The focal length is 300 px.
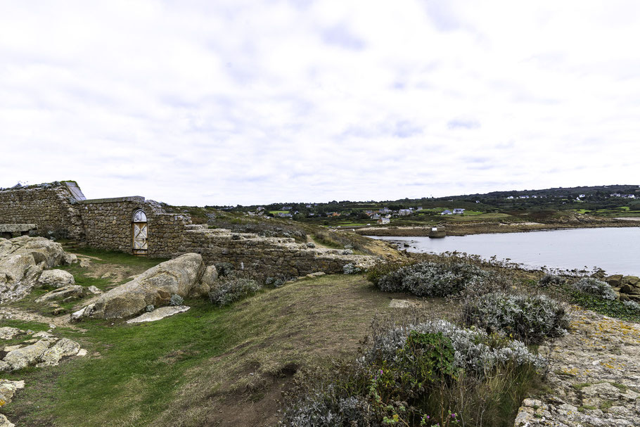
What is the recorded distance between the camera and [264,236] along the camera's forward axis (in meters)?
16.3

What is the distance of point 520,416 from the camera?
2549mm

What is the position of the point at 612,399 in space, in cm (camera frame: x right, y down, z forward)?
(264, 168, 269)

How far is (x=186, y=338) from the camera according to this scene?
7.16m

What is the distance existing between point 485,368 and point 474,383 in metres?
0.25

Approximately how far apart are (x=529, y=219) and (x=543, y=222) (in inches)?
147

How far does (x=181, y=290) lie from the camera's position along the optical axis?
9.83 meters

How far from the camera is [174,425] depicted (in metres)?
3.70

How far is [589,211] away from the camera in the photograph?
75000 millimetres

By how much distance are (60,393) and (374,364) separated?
514cm

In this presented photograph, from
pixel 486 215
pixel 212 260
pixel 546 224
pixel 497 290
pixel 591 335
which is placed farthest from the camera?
pixel 486 215

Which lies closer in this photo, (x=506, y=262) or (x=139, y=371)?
(x=139, y=371)

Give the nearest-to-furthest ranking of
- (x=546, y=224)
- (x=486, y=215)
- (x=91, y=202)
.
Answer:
(x=91, y=202)
(x=546, y=224)
(x=486, y=215)

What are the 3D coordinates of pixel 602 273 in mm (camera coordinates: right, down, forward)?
(14374, 3043, 15164)

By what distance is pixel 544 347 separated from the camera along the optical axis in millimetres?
3957

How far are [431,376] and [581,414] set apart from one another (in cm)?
120

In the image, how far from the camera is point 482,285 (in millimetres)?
5789

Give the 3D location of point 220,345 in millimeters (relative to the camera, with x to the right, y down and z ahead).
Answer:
(-2157, 2866, 6457)

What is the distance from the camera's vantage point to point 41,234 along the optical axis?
17344mm

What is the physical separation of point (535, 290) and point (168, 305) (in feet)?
31.6

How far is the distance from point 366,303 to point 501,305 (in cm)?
283

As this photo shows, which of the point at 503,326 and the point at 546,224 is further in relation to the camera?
the point at 546,224

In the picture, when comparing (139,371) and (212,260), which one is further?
(212,260)
